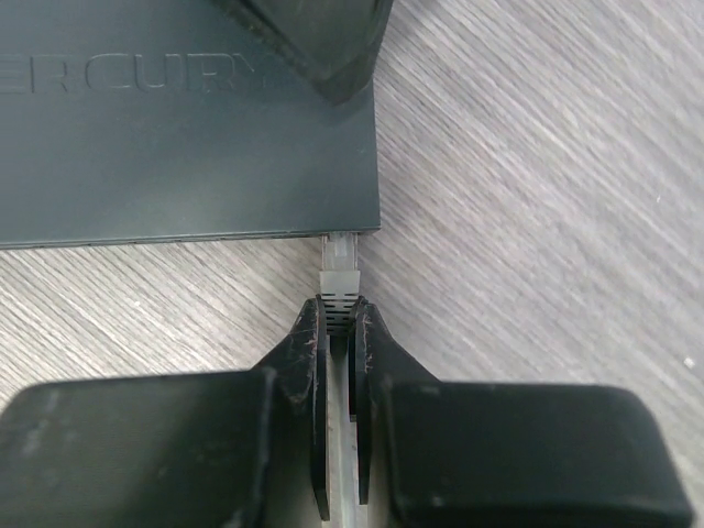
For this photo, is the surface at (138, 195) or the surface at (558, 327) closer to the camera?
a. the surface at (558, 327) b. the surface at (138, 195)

b.

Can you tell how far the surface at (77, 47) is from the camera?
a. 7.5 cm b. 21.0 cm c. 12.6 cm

c.

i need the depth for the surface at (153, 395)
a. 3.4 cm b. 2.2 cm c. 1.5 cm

a.

